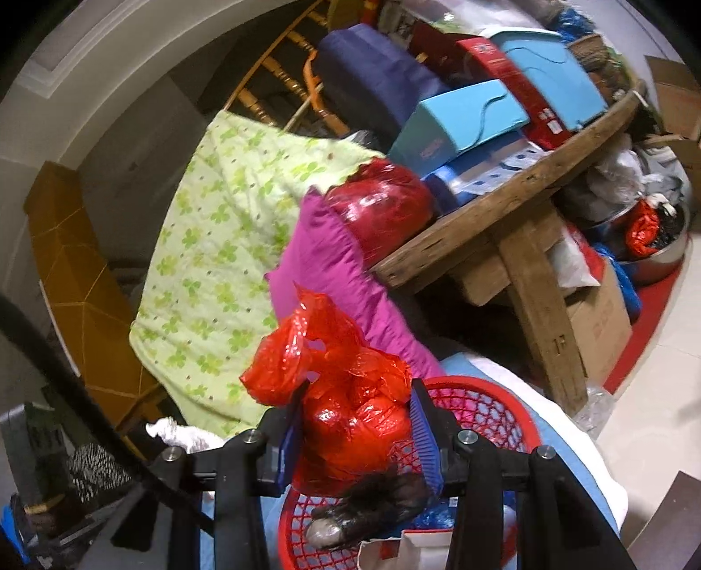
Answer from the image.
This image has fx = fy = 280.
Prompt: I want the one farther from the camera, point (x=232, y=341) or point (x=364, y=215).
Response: Point (x=232, y=341).

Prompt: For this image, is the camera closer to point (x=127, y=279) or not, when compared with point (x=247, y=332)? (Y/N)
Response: N.

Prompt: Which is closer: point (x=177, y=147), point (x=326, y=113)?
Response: Point (x=326, y=113).

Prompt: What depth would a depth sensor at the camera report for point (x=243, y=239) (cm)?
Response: 113.8 centimetres.

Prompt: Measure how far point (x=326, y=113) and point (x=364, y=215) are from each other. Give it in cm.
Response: 115.2 centimetres.

